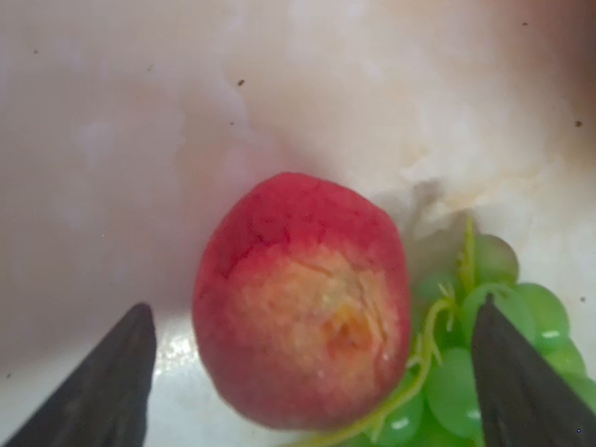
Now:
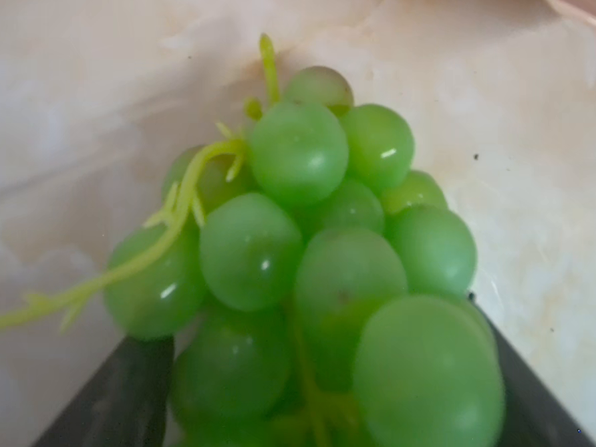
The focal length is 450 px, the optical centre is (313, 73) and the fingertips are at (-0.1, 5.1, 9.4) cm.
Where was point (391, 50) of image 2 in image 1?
[548, 204]
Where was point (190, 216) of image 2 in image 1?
[433, 359]
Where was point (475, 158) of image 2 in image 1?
[582, 299]
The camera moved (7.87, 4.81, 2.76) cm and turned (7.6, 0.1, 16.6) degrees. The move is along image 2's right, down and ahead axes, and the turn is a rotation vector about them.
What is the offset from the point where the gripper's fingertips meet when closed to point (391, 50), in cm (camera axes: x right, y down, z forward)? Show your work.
In image 1: (548, 204)
Lens distortion: small
Without the rotation = (548, 204) rotated by (-7.6, -0.1, -16.6) degrees = (593, 194)
Parallax in x = 593 - 391 = 202 px
Pixels from centre = 593 - 313 = 280 px
Depth = (focal length * move right - pixels from centre * move ahead) / parallax = (450 * 7.87 - 280 * 2.76) / 202 = (3541.5 - 772.8) / 202 = 2768.7 / 202 = 13.7 cm
Right of the camera = (x - centre x) * depth / focal length = (391 - 313) * 13.7 / 450 = 2.4 cm
Down from the camera = (y - centre y) * depth / focal length = (50 - 73) * 13.7 / 450 = -0.7 cm
Offset = (right, down, depth) - fingertips = (2.4, -0.7, 13.7) - (-0.1, 5.1, 9.4) = (2.5, -5.8, 4.3) cm
Between the fingers? no
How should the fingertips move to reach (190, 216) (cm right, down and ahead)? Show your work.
In image 1: (433, 359)
Lens distortion: small
Without the rotation = (433, 359) rotated by (-7.6, -0.1, -16.6) degrees = (537, 397)
Parallax in x = 537 - 190 = 347 px
Pixels from centre = 537 - 313 = 224 px
Depth = (focal length * move right - pixels from centre * move ahead) / parallax = (450 * 7.87 - 224 * 2.76) / 347 = (3541.5 - 618.24) / 347 = 2923.26 / 347 = 8.4 cm
Right of the camera: about -2.3 cm
Down from the camera: about 2.5 cm
Offset = (right, down, depth) - fingertips = (-2.3, 2.5, 8.4) - (-0.1, 5.1, 9.4) = (-2.2, -2.6, -1.0) cm
Between the fingers? no
